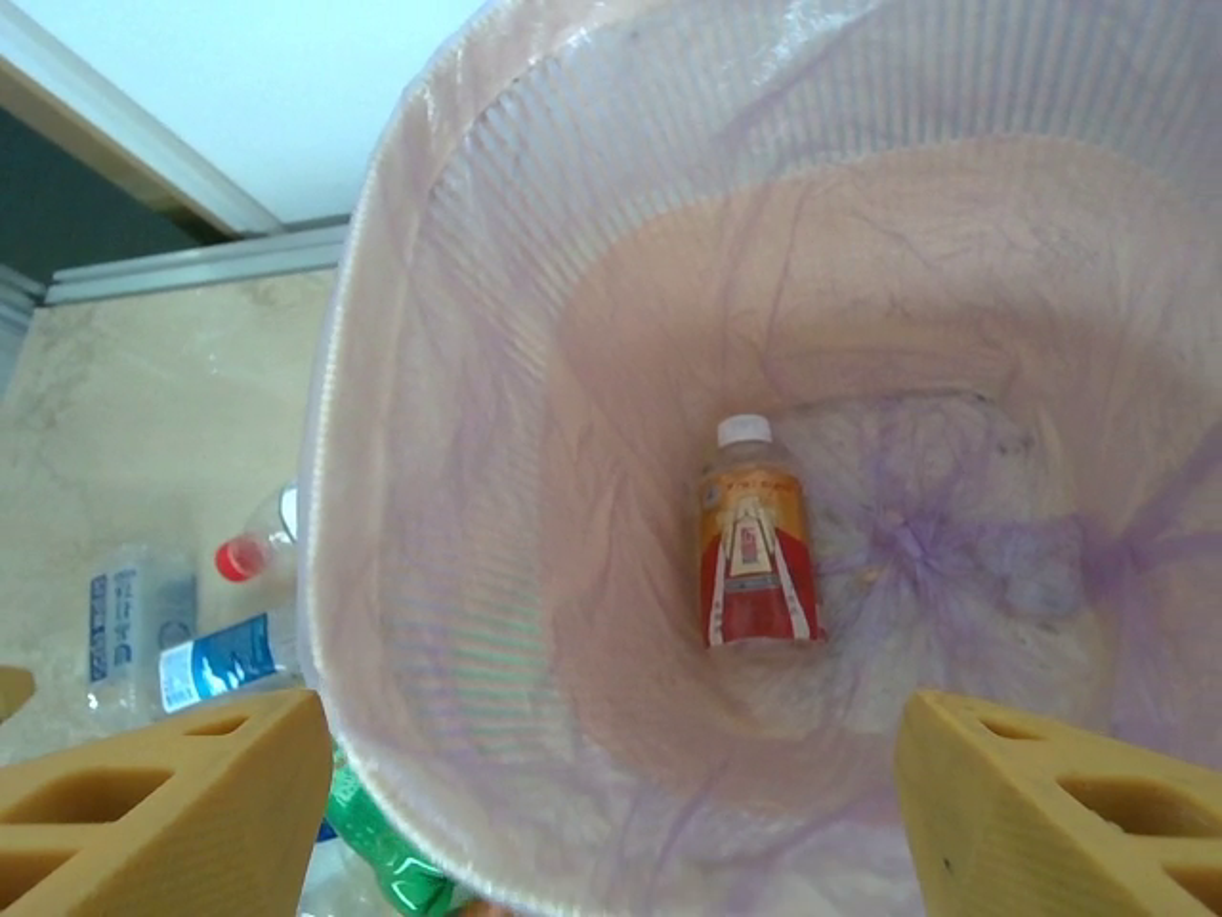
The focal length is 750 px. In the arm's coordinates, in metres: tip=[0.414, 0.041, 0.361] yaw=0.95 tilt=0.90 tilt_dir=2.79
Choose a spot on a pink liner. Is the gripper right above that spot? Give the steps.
Pink liner: at (516, 476)
Going straight down, the gripper lands at: (819, 748)
Offset right in the picture ≈ -0.079 m
Offset up in the picture ≈ 0.087 m
Picture right, in the arm's axes = (cos(yaw), sin(yaw)) = (cos(0.95), sin(0.95)) = (0.582, 0.813)
Picture up, in the arm's axes = (-sin(yaw), cos(yaw)) = (-0.813, 0.582)
Move = offset right × picture right + offset up × picture up = -0.079 × (0.582, 0.813) + 0.087 × (-0.813, 0.582) = (-0.117, -0.014) m
Goal = tip + move = (0.414, 0.041) + (-0.117, -0.014) = (0.297, 0.027) m
Length of the move = √((-0.117)² + (-0.014)²) = 0.118 m
Lined up (within 0.02 m)? 0.118 ≥ 0.02, so no
